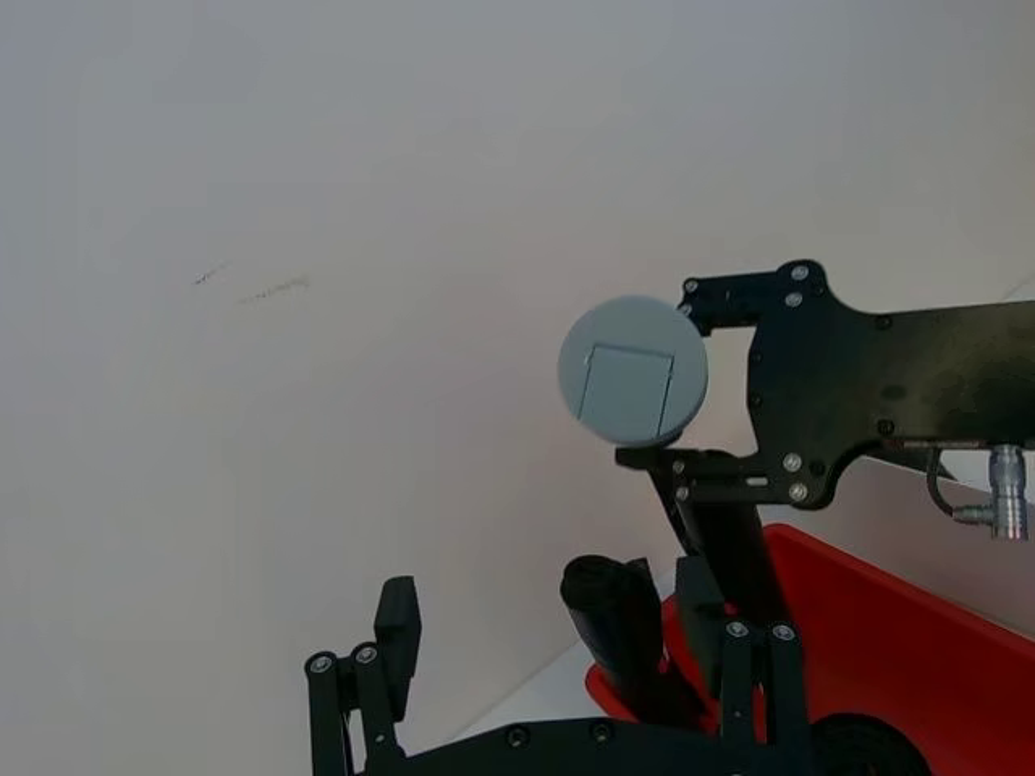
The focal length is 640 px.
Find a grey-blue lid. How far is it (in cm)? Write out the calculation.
Position in the image: (634, 359)
Edges: (558, 371), (707, 371)
Apparent span = 707 - 558 = 149 px
Physical span ~ 4.9 cm
Distance = focal length * physical span / apparent span = 640 * 4.9 / 149 = 21.0 cm
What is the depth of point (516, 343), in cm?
44.4
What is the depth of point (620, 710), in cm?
37.3
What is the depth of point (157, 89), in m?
0.326
